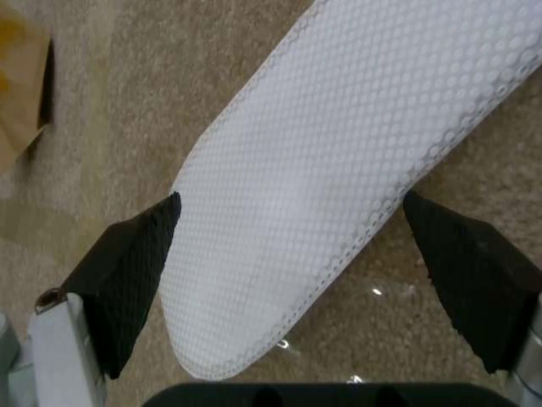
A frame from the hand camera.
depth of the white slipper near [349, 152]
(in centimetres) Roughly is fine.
13 cm

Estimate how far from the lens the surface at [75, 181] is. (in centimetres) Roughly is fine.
28 cm

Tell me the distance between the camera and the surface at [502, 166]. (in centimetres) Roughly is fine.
11 cm

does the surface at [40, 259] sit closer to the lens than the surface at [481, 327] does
no

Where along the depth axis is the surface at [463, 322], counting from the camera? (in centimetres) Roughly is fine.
9 cm

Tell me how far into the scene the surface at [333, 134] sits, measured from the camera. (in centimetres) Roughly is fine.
14 cm

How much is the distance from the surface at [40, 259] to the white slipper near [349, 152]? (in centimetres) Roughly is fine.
36 cm

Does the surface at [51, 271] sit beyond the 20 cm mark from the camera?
yes

